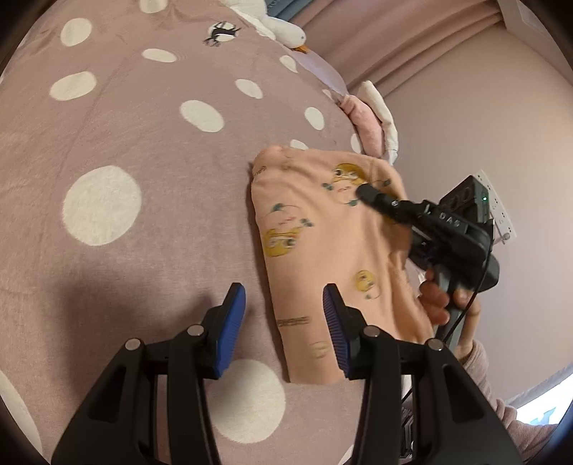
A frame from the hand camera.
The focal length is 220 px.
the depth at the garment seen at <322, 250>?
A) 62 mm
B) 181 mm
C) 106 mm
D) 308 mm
B) 181 mm
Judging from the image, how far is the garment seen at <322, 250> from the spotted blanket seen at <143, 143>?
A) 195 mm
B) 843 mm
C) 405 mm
A) 195 mm
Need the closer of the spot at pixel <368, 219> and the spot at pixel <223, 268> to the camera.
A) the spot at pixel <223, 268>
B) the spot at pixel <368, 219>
A) the spot at pixel <223, 268>
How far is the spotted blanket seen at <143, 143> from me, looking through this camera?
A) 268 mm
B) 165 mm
B) 165 mm
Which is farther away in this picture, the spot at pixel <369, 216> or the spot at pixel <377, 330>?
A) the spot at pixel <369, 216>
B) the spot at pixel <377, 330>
A) the spot at pixel <369, 216>
